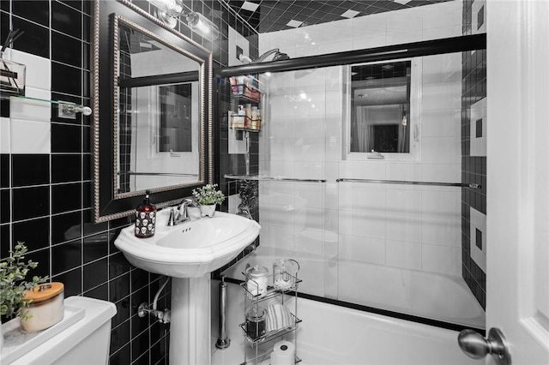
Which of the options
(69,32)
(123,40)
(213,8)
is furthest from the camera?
(213,8)

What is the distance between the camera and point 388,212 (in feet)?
7.75

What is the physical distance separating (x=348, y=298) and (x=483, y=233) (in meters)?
0.94

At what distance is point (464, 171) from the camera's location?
2.10 metres

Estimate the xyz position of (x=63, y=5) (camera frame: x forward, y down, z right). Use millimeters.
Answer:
(1069, -637, -760)

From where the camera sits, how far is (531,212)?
0.48 meters

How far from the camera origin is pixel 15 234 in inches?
37.2

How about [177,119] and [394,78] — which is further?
[394,78]

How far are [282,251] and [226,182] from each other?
2.40 ft

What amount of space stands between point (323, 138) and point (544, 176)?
196cm

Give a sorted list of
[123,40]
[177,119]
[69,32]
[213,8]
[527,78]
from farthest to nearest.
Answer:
[213,8] → [177,119] → [123,40] → [69,32] → [527,78]

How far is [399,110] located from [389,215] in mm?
821

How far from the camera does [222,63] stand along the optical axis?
2.23 meters

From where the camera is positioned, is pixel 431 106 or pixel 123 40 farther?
pixel 431 106

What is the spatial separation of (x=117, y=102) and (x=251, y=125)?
1.18m

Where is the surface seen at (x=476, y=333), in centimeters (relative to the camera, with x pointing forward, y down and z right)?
(58, 29, 39)

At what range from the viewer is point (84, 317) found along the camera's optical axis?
922 millimetres

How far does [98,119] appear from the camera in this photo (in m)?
1.20

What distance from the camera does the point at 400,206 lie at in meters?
2.33

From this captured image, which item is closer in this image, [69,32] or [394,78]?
[69,32]

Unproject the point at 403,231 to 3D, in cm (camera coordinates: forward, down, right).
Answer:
(232, 38, 101)

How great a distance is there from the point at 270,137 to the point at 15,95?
175 centimetres

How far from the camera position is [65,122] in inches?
43.0
